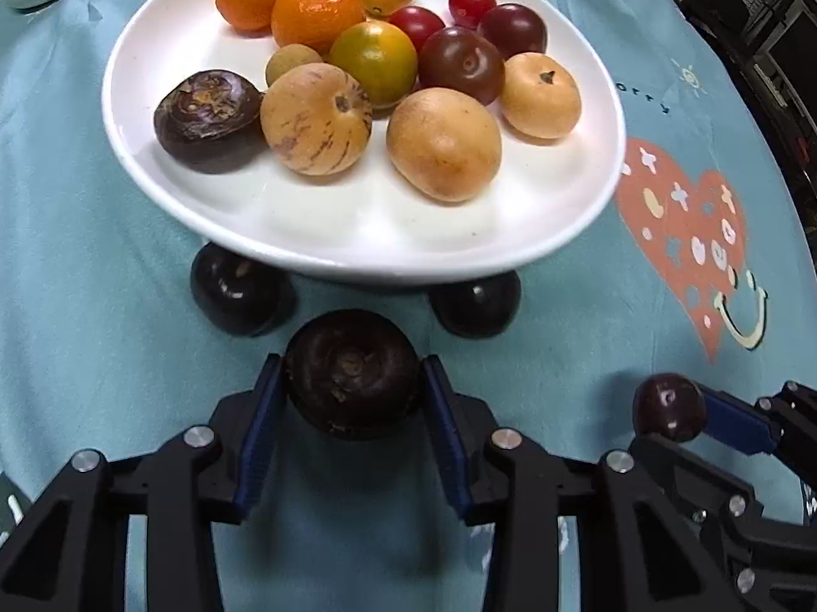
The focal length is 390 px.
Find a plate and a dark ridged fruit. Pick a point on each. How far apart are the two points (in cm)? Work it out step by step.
Plate: pixel (365, 236), depth ≈ 14.2 cm
Dark ridged fruit: pixel (352, 380), depth ≈ 10.8 cm
Difference in the image plane ≈ 4.3 cm
Depth difference = 14.2 − 10.8 = 3.4 cm
Straight-line distance = √(difference in the image plane² + depth difference²) = √(4.3² + 3.4²) = 5.5 cm
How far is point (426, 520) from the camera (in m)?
0.115
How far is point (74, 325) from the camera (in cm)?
12.7
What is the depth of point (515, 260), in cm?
11.4
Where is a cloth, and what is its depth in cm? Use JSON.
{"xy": [33, 255], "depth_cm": 13.4}
